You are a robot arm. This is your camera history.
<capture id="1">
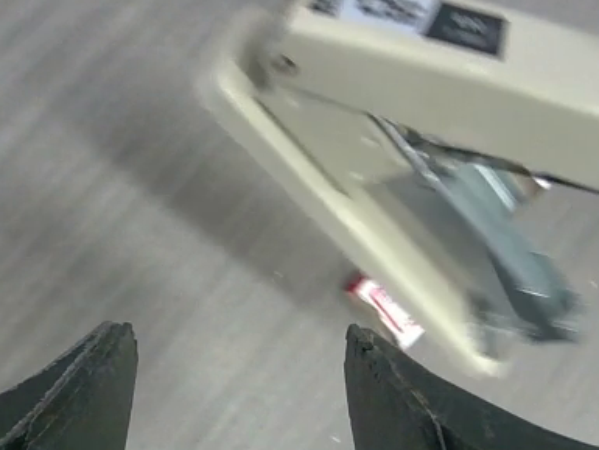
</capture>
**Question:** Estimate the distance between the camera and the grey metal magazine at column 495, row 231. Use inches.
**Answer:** 6.1

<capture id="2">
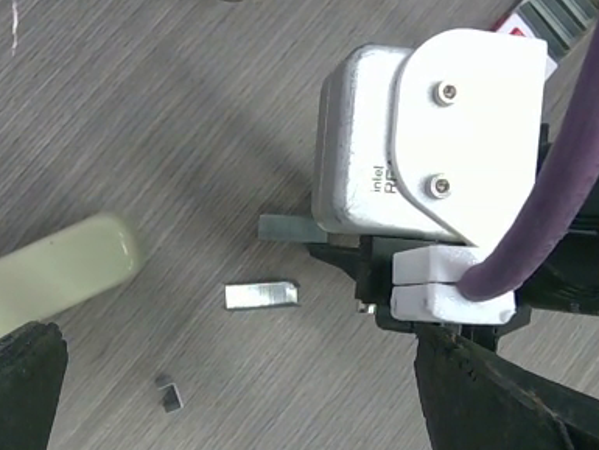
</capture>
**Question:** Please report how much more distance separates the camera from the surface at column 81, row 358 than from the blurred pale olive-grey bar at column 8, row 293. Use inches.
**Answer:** 2.0

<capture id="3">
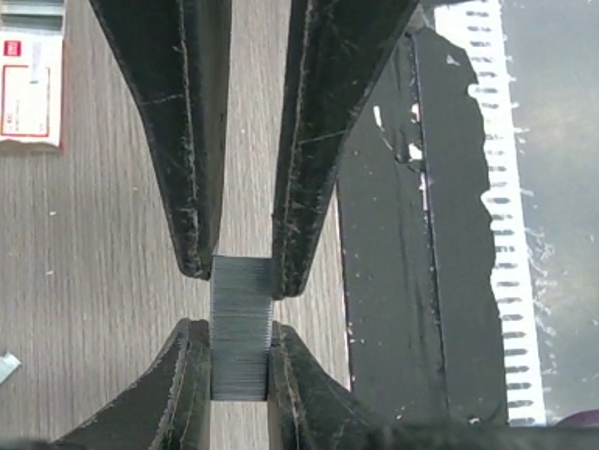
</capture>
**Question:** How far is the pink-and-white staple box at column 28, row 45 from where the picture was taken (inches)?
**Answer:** 13.7

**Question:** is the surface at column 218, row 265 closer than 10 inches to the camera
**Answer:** Yes

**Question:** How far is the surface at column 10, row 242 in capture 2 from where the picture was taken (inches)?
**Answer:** 10.3

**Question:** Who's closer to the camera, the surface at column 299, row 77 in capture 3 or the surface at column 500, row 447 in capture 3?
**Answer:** surface at column 500, row 447 in capture 3

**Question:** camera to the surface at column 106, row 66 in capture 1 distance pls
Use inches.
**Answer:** 10.4

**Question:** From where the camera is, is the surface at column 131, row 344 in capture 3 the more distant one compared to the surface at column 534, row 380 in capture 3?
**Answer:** No

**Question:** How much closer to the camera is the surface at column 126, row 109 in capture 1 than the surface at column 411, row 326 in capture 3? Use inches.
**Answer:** 4.8

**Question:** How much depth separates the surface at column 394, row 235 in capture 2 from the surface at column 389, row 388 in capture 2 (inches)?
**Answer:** 7.2

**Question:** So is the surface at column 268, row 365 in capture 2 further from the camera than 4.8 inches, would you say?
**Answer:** Yes

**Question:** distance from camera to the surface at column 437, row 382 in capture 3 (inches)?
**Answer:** 15.1

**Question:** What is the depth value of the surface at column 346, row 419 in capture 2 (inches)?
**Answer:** 12.1

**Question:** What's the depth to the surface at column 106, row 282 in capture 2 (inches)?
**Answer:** 8.8

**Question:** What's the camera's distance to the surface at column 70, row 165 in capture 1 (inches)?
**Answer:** 10.0

